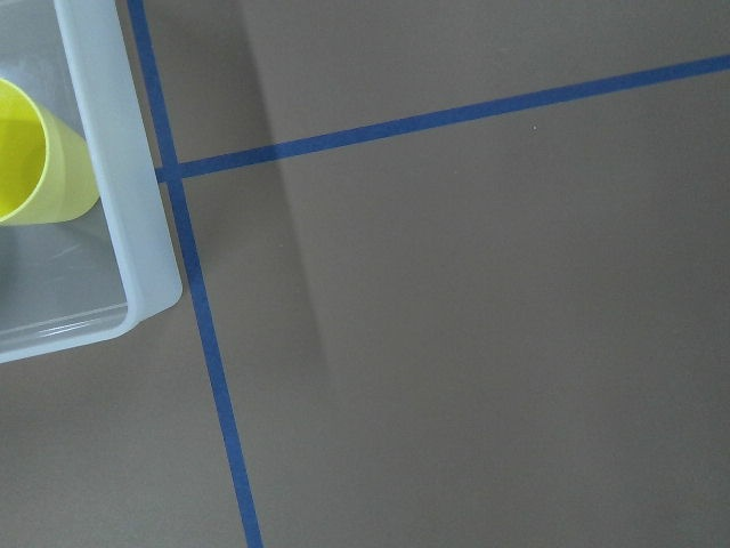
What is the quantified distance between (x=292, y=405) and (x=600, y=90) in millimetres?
294

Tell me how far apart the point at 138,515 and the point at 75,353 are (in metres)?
0.115

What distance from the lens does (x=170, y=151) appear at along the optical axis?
0.346 metres

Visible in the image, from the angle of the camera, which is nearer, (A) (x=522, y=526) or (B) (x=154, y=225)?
(B) (x=154, y=225)

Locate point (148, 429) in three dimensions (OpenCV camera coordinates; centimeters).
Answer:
(-14.2, 10.0, 34.9)

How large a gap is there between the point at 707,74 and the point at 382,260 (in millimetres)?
254

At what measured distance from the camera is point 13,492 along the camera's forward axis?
1.136 ft

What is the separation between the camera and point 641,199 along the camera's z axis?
0.357 metres

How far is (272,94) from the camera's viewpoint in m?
0.348

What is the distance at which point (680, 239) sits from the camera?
359 millimetres

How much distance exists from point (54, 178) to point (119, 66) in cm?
9.2

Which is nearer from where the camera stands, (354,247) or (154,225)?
(154,225)

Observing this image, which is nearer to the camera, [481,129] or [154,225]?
[154,225]

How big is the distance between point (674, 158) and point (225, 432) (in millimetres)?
353

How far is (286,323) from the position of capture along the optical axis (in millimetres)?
351

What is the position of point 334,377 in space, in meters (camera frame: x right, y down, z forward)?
(-0.020, 0.067, 0.353)

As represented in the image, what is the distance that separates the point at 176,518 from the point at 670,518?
0.335m

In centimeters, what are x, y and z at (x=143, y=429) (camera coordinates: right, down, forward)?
(-14.6, 10.0, 34.9)

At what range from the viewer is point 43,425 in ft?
1.136

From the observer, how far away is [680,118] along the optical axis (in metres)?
0.357

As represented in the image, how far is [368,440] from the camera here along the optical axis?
13.94 inches
